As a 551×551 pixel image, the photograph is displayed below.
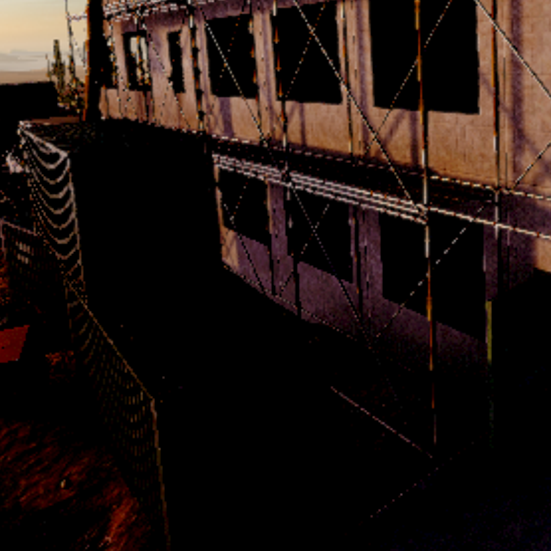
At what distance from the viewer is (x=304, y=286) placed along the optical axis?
16.5 m

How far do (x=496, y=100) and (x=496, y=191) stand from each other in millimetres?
1447

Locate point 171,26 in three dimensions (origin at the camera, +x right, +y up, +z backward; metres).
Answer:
(-3.38, 8.07, -20.35)

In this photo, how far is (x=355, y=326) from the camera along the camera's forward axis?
14746 mm

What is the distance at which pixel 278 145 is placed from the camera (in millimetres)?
15939

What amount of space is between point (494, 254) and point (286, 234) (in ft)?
23.8

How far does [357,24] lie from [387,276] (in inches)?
206

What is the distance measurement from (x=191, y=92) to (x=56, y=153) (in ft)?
28.0

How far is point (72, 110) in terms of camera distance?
191ft

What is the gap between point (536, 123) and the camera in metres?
8.75

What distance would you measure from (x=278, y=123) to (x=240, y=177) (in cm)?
496

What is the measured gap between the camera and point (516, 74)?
881cm

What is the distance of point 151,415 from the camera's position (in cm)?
901

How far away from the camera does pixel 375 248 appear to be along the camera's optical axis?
1331 centimetres

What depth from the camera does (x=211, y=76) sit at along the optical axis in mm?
18696

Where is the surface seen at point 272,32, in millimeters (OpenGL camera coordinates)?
(-123, 5911, -14951)

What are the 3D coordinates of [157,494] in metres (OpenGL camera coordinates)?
(-1.42, -2.72, -9.46)
